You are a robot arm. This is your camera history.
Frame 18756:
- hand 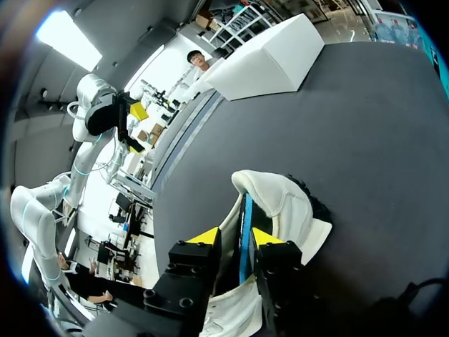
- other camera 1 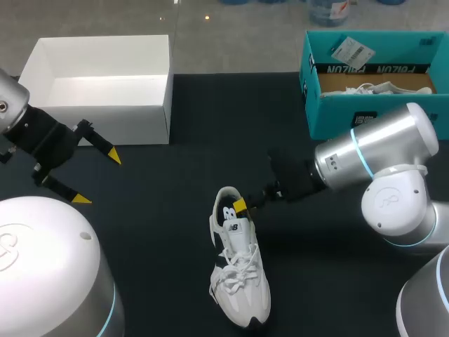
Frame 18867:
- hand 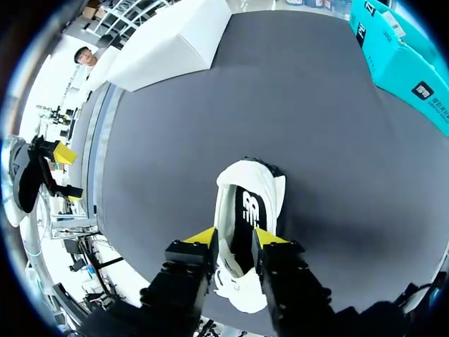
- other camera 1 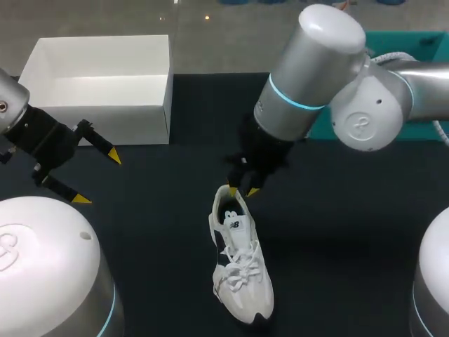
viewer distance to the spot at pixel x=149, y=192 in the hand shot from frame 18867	359 millimeters
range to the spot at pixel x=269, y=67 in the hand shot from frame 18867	255 millimeters
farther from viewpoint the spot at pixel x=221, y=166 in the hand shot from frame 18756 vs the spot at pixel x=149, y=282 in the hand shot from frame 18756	the spot at pixel x=149, y=282 in the hand shot from frame 18756
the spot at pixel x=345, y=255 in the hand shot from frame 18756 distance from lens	103 millimeters
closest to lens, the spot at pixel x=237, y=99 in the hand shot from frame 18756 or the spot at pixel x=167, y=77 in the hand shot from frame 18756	the spot at pixel x=237, y=99 in the hand shot from frame 18756
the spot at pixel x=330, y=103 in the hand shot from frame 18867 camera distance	206 millimeters
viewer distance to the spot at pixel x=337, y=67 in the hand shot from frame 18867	195 millimeters
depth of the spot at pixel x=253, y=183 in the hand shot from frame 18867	153 millimeters
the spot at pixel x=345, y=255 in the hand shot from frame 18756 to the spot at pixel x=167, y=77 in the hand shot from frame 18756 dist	4868 millimeters
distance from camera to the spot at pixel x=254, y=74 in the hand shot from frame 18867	267 millimeters
